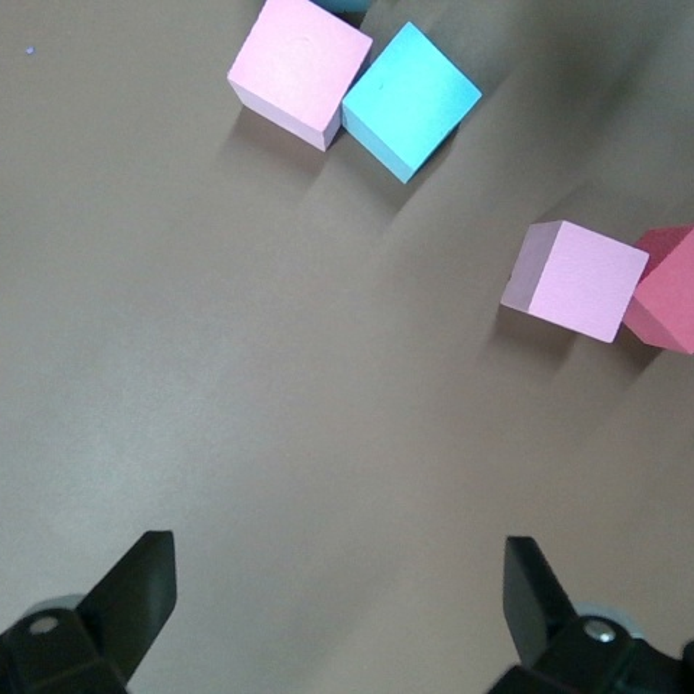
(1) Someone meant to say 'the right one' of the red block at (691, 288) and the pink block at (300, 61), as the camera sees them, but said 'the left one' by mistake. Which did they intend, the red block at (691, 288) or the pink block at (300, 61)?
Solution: The red block.
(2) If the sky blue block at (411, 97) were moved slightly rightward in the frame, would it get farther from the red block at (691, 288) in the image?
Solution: No.
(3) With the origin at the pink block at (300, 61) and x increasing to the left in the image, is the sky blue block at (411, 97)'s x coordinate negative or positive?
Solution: Negative.
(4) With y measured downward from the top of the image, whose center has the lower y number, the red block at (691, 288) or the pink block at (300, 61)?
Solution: The pink block.
